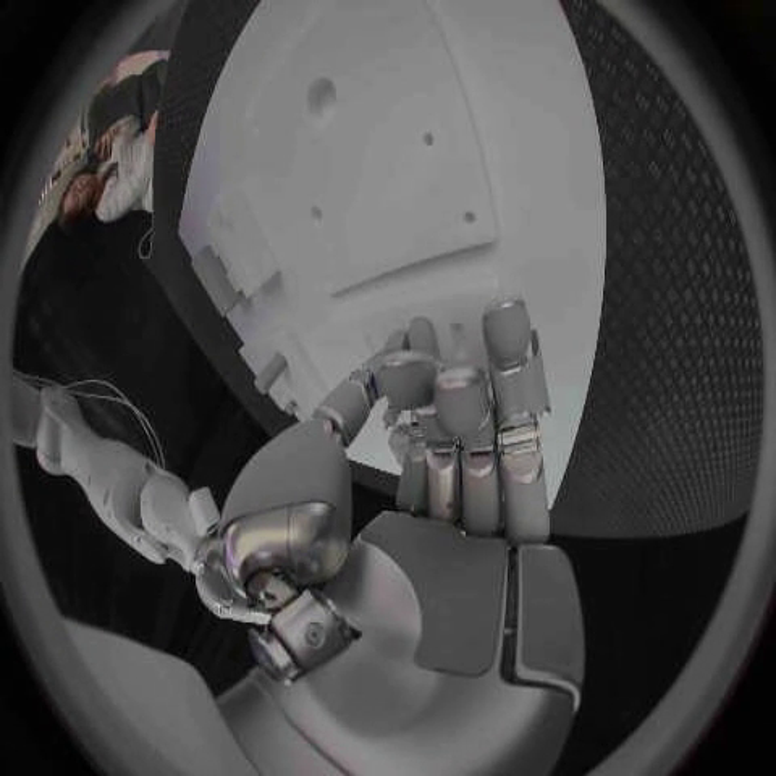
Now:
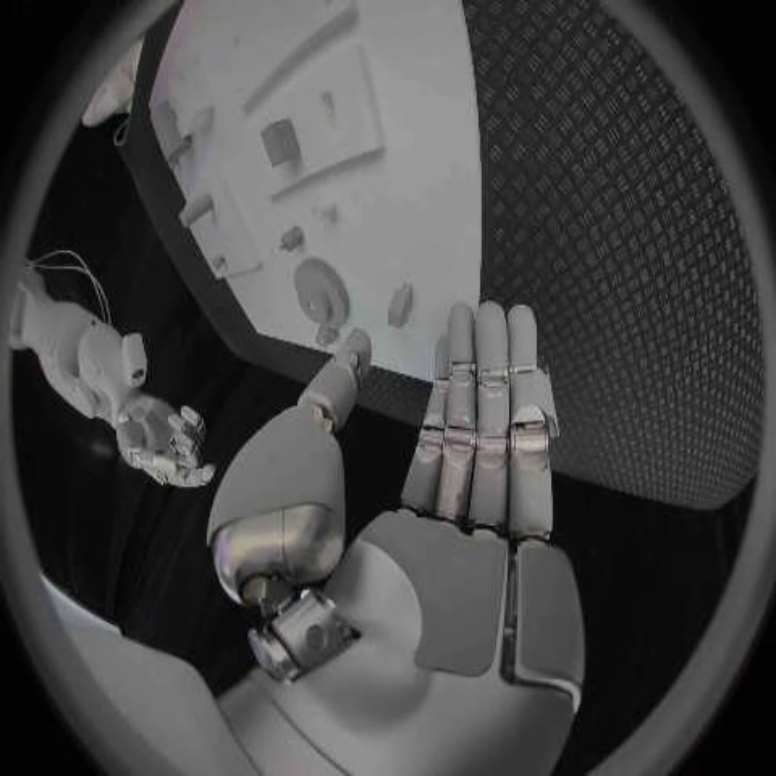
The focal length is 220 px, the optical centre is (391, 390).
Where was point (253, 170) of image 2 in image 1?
[340, 347]
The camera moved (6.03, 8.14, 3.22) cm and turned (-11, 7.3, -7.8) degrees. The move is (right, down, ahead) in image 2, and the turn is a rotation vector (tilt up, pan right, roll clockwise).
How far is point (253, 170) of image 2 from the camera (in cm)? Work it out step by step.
Same point in image 1: (340, 347)
Lens distortion: too large to triangulate
Estimated depth ≈ 12.8 cm
